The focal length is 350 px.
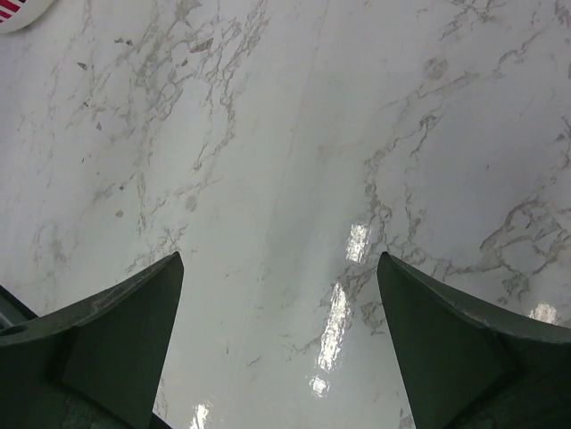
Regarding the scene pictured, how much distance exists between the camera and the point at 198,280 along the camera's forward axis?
266mm

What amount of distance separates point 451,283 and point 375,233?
0.048 m

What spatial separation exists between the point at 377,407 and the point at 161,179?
0.236 m

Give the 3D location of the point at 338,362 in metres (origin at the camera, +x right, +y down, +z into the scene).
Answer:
(0.032, 0.086, 0.203)

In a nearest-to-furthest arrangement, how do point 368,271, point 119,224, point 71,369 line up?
point 71,369 < point 368,271 < point 119,224

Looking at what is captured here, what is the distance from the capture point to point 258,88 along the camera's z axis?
0.844ft

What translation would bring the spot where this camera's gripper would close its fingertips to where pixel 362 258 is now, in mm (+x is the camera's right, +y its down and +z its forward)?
(48, 4, 54)

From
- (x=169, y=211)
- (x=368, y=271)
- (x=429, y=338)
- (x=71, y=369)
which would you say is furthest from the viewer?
(x=169, y=211)

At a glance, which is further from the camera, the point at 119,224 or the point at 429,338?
the point at 119,224

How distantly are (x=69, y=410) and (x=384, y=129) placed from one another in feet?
0.630

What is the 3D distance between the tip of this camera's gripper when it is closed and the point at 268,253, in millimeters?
88

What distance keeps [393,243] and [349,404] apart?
95 millimetres

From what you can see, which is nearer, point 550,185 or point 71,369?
point 71,369

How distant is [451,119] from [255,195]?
131 mm

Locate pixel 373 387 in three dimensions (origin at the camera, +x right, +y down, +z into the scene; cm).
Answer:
(4.9, 9.5, 19.1)

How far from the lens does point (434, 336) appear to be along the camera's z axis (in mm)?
95

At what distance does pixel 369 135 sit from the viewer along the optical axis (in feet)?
0.686

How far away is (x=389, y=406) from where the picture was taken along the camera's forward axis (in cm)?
18.6

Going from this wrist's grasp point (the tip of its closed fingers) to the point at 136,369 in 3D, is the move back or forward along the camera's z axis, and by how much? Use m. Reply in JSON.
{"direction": "back", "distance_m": 0.046}

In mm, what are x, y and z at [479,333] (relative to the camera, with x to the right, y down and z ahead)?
(42, 25, 74)

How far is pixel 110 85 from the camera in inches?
14.13

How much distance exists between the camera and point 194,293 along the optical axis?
0.874 ft

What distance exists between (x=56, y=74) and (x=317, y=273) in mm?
417

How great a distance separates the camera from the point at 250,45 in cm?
26.6

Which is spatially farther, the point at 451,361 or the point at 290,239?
the point at 290,239

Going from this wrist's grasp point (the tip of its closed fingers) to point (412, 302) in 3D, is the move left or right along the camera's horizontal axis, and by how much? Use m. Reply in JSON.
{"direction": "right", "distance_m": 0.044}

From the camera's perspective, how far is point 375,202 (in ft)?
0.665
